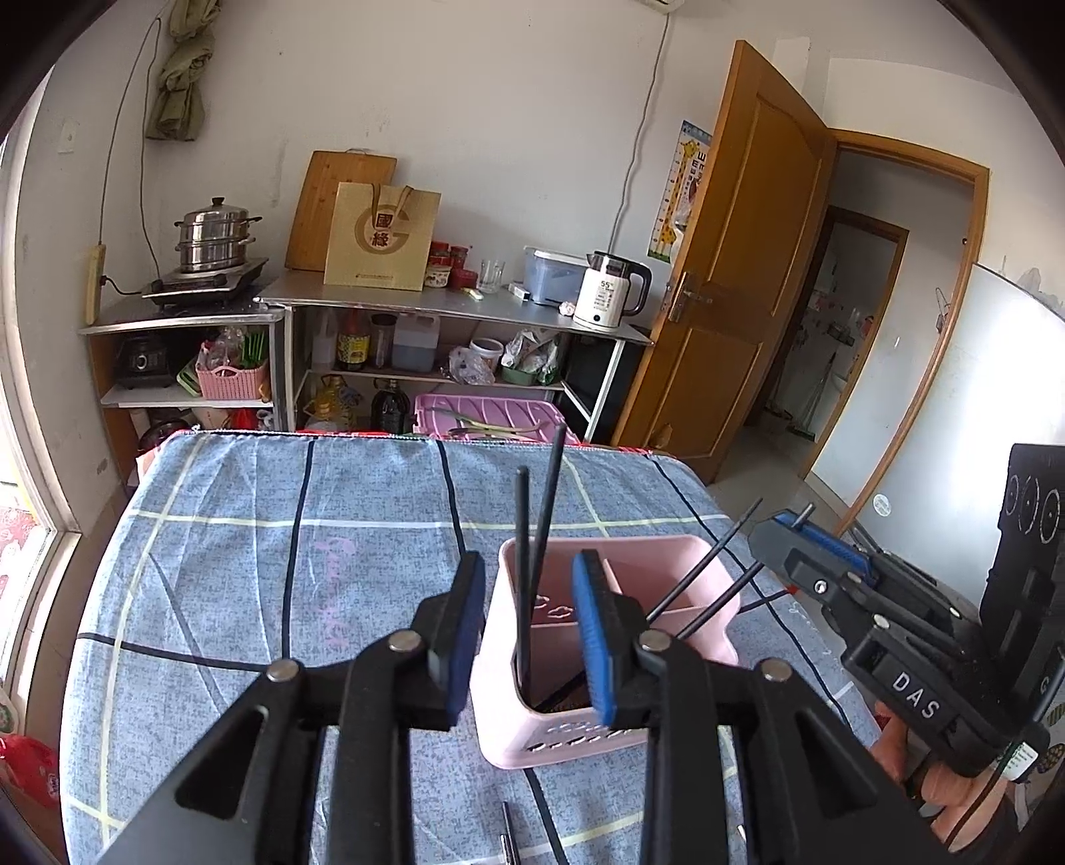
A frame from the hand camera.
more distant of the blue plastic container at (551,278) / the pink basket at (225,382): blue plastic container
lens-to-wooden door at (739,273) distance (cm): 126
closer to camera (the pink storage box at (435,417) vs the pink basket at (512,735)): pink basket
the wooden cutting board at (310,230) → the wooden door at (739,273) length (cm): 153
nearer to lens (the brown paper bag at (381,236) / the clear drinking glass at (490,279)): brown paper bag
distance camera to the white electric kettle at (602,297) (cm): 115
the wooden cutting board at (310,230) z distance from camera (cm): 109
